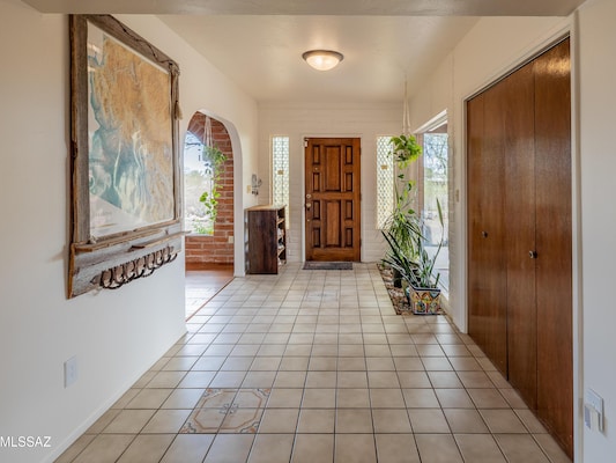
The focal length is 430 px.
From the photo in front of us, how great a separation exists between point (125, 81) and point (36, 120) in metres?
0.82

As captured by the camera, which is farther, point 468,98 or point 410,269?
point 410,269

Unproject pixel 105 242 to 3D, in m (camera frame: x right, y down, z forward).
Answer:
(-1.09, 0.06, 2.37)

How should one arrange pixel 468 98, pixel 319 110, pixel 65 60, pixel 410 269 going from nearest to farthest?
pixel 65 60, pixel 468 98, pixel 410 269, pixel 319 110

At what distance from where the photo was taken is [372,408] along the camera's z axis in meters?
2.43

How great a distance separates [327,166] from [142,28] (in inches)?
172

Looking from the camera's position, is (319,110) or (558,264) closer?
(558,264)

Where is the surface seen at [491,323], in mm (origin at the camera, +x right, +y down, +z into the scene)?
(1308, 653, 3012)

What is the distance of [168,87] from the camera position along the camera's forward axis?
3.27 meters

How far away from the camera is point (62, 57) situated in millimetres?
2096

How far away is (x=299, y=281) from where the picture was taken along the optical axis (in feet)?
18.8

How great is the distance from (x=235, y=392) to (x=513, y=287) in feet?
5.99

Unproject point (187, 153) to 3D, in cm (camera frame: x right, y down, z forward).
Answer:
(-190, -124, 693)

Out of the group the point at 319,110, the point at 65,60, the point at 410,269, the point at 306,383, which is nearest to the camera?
the point at 65,60

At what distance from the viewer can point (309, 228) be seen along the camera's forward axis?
717 centimetres

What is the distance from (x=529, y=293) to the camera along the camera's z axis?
2.37 m

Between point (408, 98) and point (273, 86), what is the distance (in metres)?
2.00

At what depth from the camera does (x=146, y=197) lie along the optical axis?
9.53 ft

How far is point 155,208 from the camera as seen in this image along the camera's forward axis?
305cm

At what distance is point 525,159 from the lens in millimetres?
2399

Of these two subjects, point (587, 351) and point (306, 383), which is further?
point (306, 383)

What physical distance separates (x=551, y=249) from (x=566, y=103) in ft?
2.29

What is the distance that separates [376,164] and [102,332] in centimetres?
528
